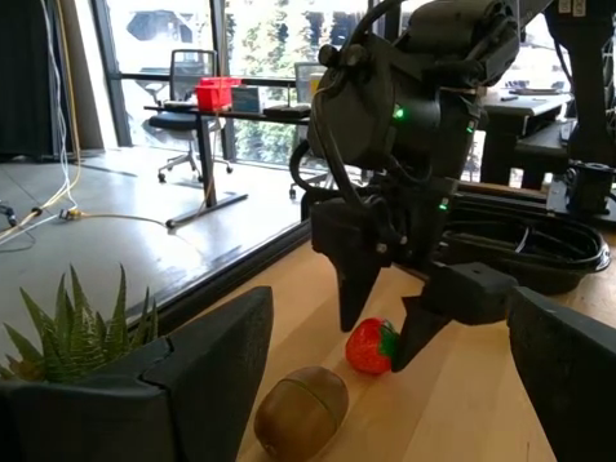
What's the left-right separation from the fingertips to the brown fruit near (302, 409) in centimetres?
left 4.2

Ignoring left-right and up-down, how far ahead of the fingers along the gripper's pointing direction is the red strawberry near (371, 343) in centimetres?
18.5

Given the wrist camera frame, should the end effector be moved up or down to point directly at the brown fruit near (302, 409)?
down

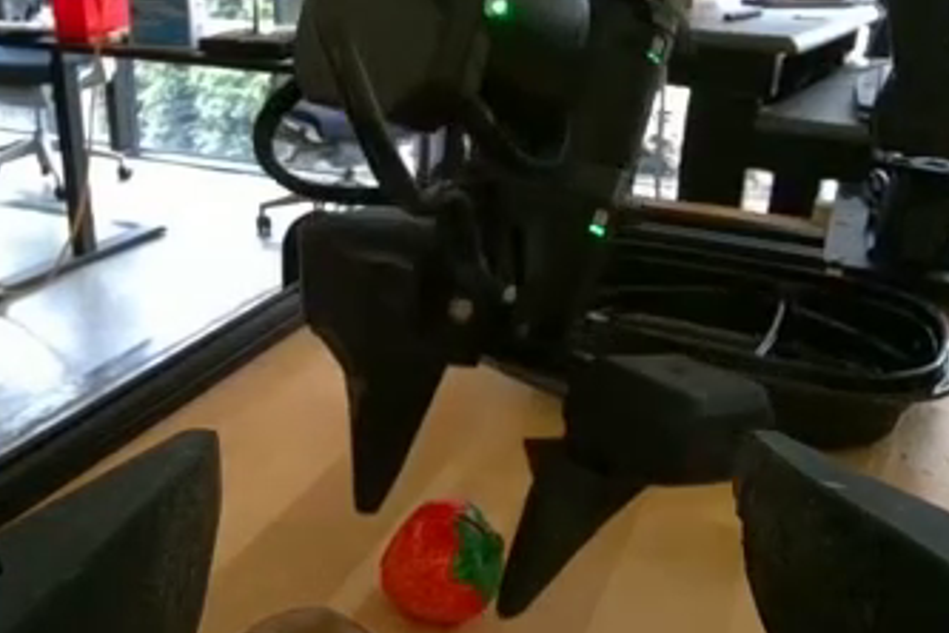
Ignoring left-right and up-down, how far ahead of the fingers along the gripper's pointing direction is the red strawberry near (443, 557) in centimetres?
18.5

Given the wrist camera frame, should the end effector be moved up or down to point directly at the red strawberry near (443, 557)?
down

